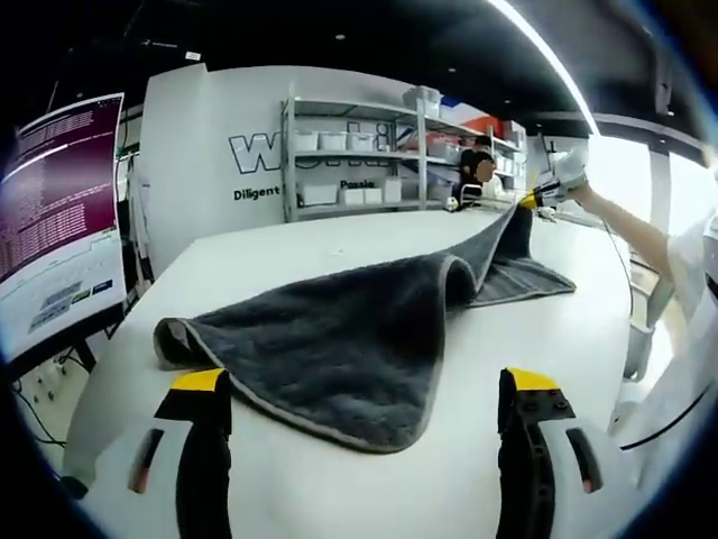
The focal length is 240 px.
Q: Do you think point column 213, row 91 or point column 553, row 288 is closer to the camera?
a) point column 553, row 288 b) point column 213, row 91
A: a)
Q: Say which is nearer to the lens: point column 283, row 321 or point column 491, row 137.
a) point column 491, row 137 b) point column 283, row 321
A: b)
Q: what depth is point column 513, row 246 at
a) 502.0 cm b) 231.8 cm c) 49.4 cm d) 107.1 cm
A: c)
Q: does point column 486, row 119 sit further than 740 cm away from the lens
a) No b) Yes
A: a)
